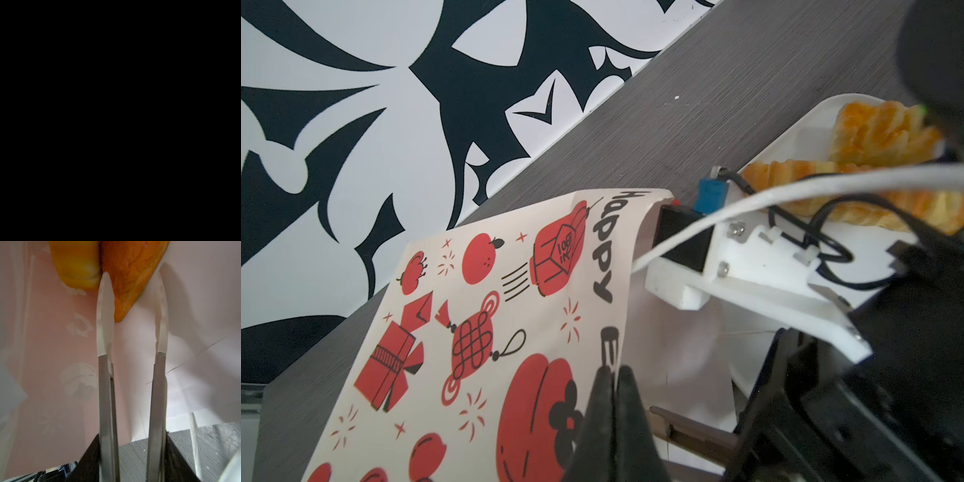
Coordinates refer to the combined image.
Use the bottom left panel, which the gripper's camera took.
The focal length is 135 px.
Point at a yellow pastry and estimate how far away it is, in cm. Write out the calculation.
Position in the image: (75, 263)
Endpoints: (55, 265), (99, 265)
Apparent size = 99 - 55 = 44 px
Actual size ≈ 4.4 cm
Distance = focal length · actual size / apparent size = 135 · 4.4 / 44 = 13.5 cm
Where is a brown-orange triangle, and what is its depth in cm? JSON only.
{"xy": [129, 261], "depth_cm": 12.4}
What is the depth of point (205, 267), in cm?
10.1
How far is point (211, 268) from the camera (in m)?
0.098
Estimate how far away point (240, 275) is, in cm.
8.9
